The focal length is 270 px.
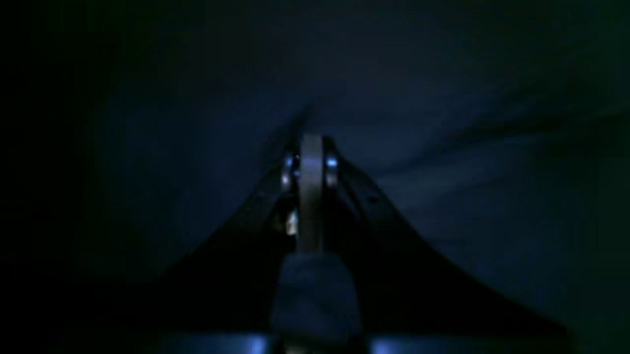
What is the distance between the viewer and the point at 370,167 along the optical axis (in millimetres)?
217

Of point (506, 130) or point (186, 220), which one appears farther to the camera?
point (186, 220)

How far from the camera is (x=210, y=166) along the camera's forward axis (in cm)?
25.5

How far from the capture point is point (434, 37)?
0.193 m

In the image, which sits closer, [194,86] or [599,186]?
[599,186]

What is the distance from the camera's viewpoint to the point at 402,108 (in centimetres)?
20.5

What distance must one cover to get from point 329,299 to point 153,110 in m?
0.245

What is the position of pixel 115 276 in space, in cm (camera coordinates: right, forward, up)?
(-22.5, 30.1, -11.1)

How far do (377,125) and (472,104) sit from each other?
0.067 meters

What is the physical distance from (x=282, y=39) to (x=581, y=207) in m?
0.252

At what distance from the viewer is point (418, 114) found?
0.203 m

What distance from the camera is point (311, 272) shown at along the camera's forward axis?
0.239m

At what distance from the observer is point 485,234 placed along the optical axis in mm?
200

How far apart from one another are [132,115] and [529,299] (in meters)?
0.383

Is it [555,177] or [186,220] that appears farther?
[186,220]

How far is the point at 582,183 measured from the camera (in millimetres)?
181

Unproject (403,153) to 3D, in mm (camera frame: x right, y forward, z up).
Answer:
(68, 209, 19)

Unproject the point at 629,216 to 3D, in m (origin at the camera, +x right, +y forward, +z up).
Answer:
(0.209, 0.175, -0.026)

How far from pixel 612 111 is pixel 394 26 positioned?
154 mm

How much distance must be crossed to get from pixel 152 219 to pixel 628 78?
0.400 m

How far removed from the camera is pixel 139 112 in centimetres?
27.0
